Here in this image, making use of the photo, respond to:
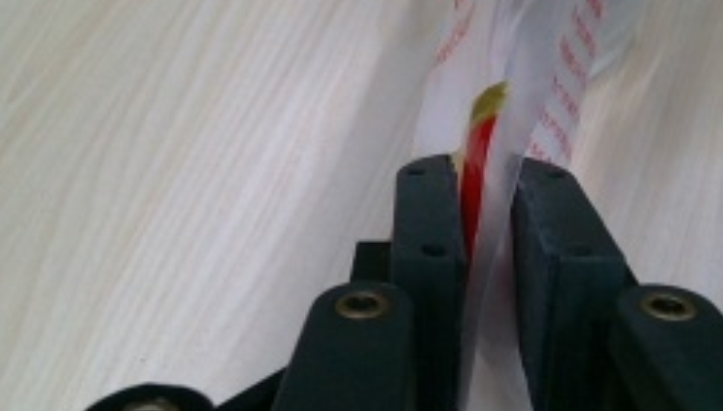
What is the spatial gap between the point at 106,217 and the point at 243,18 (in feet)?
0.424

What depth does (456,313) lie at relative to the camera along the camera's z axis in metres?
0.085

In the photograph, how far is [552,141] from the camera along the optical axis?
128mm

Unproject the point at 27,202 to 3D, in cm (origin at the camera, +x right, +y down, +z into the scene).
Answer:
(-16.6, -0.1, 34.0)

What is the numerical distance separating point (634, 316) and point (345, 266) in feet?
0.773

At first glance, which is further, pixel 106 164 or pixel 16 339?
pixel 106 164

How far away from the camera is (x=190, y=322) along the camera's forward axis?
1.001 ft

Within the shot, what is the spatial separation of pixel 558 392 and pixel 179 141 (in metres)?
0.289

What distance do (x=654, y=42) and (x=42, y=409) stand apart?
0.349m

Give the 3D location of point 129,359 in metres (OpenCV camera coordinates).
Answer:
(-0.104, 0.071, 0.303)

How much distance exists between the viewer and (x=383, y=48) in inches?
13.56

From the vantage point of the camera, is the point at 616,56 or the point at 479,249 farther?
the point at 616,56

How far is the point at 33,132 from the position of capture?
355mm

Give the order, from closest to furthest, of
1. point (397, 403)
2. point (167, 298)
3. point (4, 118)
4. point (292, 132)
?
1. point (397, 403)
2. point (167, 298)
3. point (292, 132)
4. point (4, 118)

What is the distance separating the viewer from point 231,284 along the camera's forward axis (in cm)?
30.9

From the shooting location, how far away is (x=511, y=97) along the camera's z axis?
0.366ft

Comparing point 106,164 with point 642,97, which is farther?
point 106,164

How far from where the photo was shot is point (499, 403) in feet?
0.336

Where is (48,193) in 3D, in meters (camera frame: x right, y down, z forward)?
(-0.156, -0.006, 0.340)

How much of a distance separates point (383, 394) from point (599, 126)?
0.919ft

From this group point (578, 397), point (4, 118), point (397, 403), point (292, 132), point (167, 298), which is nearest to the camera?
point (397, 403)

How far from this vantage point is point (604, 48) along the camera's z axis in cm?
29.6
